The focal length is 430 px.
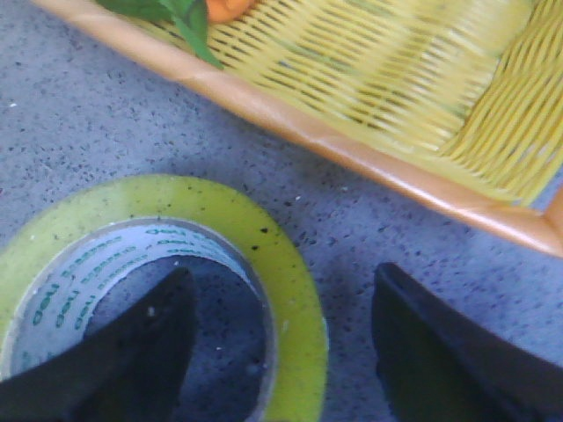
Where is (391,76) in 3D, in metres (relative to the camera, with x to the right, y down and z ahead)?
(0.051, -0.055, 0.204)

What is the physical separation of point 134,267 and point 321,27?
14.2 cm

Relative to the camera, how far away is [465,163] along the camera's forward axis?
0.590 ft

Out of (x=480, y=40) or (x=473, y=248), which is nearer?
(x=473, y=248)

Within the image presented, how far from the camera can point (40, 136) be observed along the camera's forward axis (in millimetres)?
202

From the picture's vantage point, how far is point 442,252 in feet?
0.60

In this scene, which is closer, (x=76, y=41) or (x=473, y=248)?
(x=473, y=248)

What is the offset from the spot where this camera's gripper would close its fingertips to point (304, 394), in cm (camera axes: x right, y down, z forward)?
(0.6, 2.1, 0.0)

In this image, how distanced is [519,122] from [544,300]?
0.07 m

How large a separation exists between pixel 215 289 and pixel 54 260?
0.06 m

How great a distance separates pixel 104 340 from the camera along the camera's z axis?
0.07 metres

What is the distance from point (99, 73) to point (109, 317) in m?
0.12

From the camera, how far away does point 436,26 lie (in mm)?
216

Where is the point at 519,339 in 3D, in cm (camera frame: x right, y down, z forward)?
(9.2, 5.7, 17.0)

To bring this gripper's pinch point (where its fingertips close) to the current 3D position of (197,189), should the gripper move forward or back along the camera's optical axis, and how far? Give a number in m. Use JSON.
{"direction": "forward", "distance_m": 0.021}

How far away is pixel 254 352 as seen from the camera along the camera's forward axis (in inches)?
6.63

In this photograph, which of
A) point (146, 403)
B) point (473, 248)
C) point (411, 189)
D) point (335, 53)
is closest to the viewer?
point (146, 403)

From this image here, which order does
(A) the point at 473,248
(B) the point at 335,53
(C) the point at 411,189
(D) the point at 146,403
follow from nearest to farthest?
(D) the point at 146,403 < (C) the point at 411,189 < (A) the point at 473,248 < (B) the point at 335,53

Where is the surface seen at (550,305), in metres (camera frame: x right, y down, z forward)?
(0.107, 0.045, 0.175)

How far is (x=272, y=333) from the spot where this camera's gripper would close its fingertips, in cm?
0.9

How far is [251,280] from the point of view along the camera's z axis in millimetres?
128

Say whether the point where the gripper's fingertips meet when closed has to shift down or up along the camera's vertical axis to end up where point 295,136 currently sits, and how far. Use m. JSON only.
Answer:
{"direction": "up", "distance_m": 0.050}

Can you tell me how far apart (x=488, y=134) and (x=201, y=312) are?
139mm

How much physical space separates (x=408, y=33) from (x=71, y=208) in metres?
0.17

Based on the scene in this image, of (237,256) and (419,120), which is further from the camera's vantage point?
(419,120)

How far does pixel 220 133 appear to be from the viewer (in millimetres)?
202

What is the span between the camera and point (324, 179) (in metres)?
0.19
